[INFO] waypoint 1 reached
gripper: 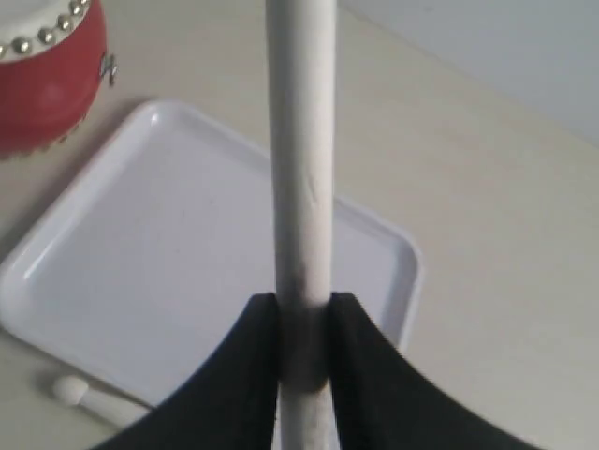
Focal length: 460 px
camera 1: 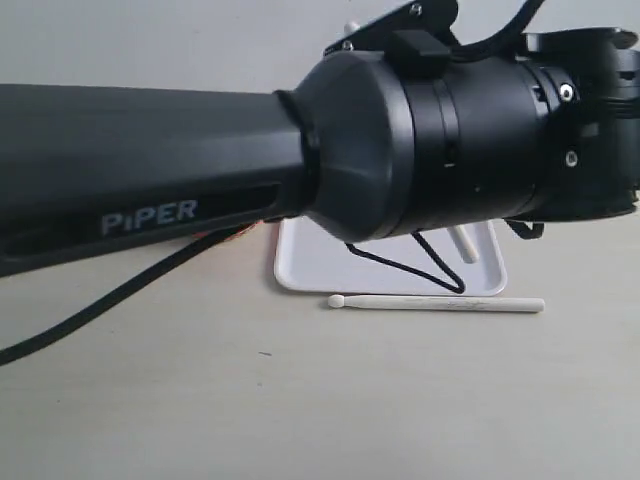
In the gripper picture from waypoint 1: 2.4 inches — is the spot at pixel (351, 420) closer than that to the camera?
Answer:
no
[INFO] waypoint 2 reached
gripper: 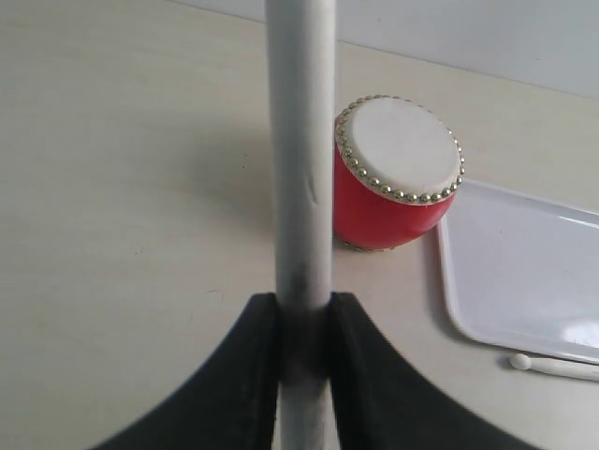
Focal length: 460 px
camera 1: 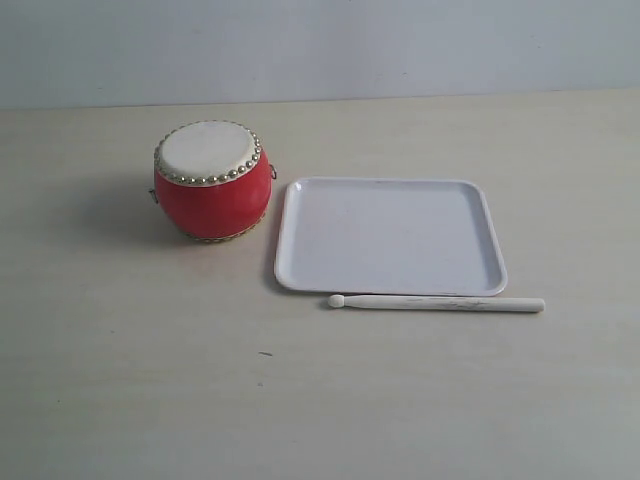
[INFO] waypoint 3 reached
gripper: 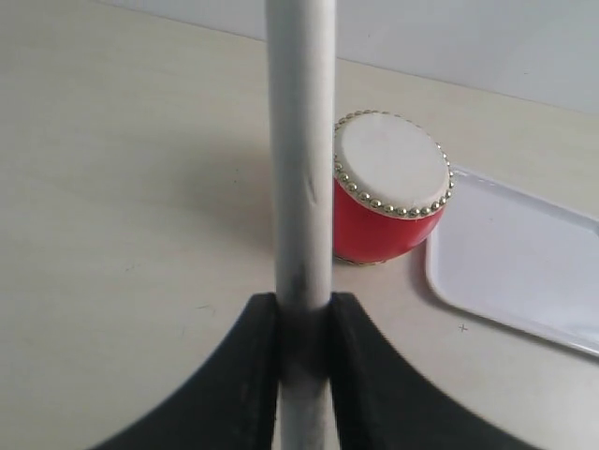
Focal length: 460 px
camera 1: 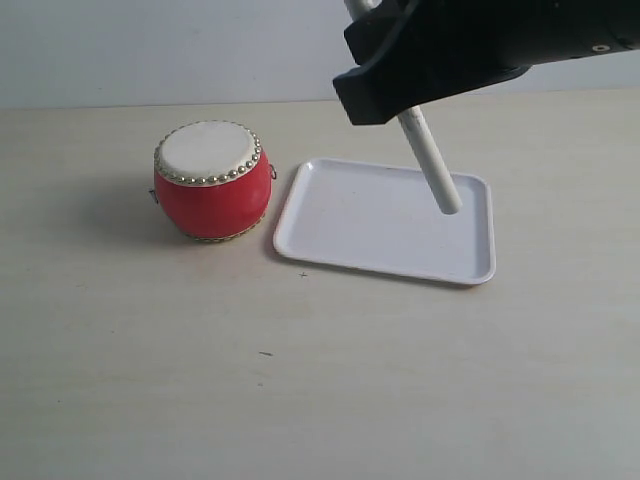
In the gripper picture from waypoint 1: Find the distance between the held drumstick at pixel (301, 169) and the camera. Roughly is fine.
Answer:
4 inches
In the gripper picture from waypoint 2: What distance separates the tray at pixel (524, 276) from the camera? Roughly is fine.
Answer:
20 inches
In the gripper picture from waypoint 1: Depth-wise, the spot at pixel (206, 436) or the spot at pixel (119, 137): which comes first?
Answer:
the spot at pixel (206, 436)
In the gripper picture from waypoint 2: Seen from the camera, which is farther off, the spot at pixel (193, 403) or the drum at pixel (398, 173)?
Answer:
the drum at pixel (398, 173)
